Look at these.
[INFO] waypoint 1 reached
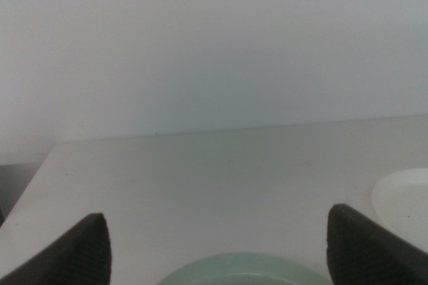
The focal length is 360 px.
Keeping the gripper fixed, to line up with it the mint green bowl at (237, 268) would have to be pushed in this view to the left.
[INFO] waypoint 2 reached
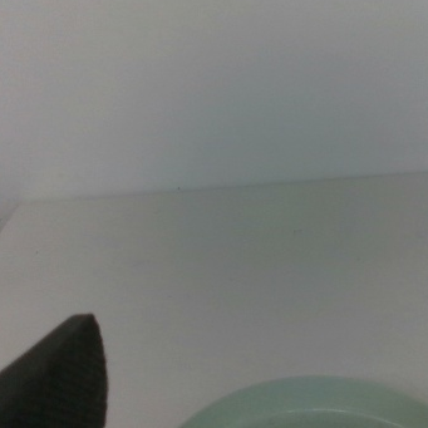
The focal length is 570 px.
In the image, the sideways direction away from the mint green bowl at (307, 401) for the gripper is left.
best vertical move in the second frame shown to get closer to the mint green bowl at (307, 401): down
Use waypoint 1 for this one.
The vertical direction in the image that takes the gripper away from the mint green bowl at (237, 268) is up.
